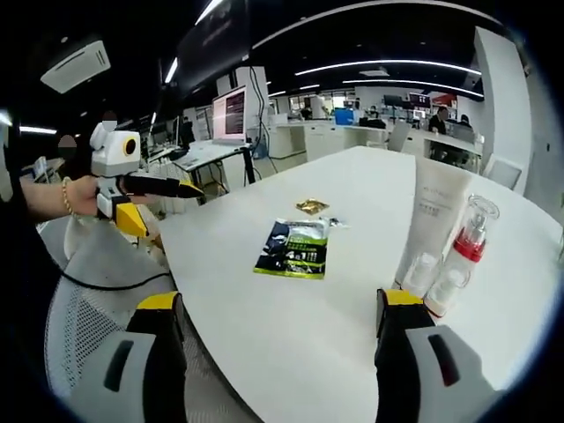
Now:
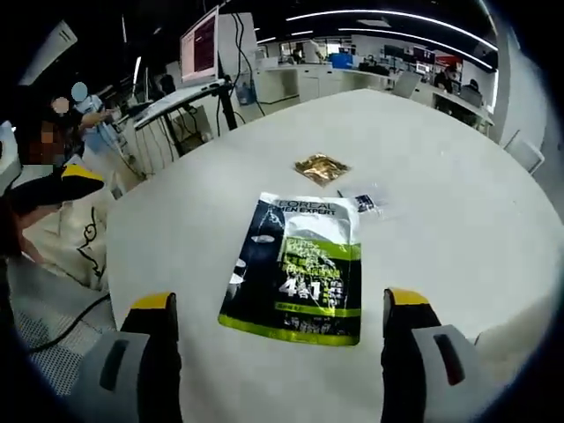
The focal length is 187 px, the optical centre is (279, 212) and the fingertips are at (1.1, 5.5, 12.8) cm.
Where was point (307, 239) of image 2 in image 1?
[301, 237]
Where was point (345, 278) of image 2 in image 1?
[318, 251]
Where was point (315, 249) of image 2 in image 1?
[304, 240]
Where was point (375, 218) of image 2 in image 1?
[338, 228]
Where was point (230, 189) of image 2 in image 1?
[257, 217]
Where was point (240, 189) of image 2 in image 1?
[263, 217]
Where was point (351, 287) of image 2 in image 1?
[321, 255]
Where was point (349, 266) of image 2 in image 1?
[321, 247]
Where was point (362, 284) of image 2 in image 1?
[326, 253]
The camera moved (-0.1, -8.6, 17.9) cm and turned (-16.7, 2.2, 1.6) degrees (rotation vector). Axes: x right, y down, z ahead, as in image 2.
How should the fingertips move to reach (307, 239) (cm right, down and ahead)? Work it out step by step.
In image 1: (301, 237)
Lens distortion: small
Without the rotation = (301, 237) rotated by (16.7, -2.2, -1.6) degrees = (294, 182)
Parallax in y = 182 - 239 = -57 px
Pixels from centre = 182 - 212 = -30 px
Depth = (focal length * move down - pixels from centre * move ahead) / parallax = (187 * (-8.6) - (-30) * 17.9) / (-57) = (-1608.2 - (-537)) / (-57) = -1071.2 / (-57) = 18.8 cm
Right of the camera = (x - centre x) * depth / focal length = (307 - 279) * 18.8 / 187 = 2.8 cm
Down from the camera = (y - centre y) * depth / focal length = (239 - 212) * 18.8 / 187 = 2.7 cm
Offset = (right, down, depth) - fingertips = (2.8, 2.7, 18.8) - (1.1, 5.5, 12.8) = (1.7, -2.8, 6.0) cm
Between the fingers? no
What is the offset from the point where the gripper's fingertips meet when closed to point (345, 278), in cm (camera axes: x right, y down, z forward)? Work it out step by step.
In image 1: (318, 251)
Lens distortion: small
Without the rotation = (318, 251) rotated by (16.7, -2.2, -1.6) degrees = (310, 195)
Parallax in y = 195 - 278 = -83 px
Pixels from centre = 195 - 212 = -17 px
Depth = (focal length * move down - pixels from centre * move ahead) / parallax = (187 * (-8.6) - (-17) * 17.9) / (-83) = (-1608.2 - (-304.3)) / (-83) = -1303.9 / (-83) = 15.7 cm
Right of the camera ≈ 6.2 cm
Down from the camera ≈ 6.1 cm
Offset = (right, down, depth) - fingertips = (6.2, 6.1, 15.7) - (1.1, 5.5, 12.8) = (5.1, 0.6, 2.9) cm
Between the fingers? no
